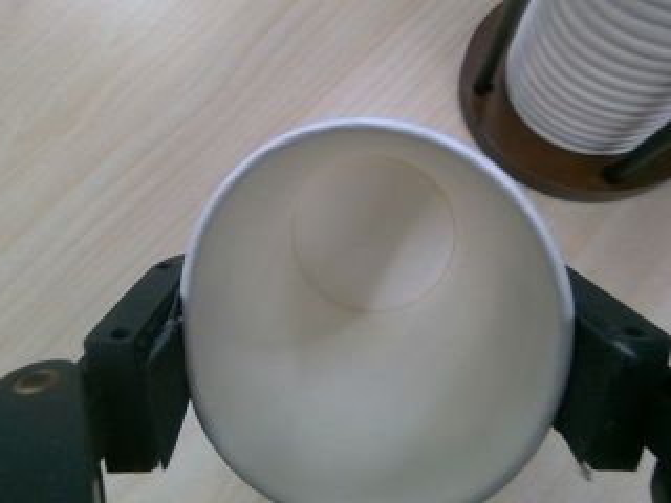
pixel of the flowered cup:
No flowered cup visible.
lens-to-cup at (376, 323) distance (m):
0.120
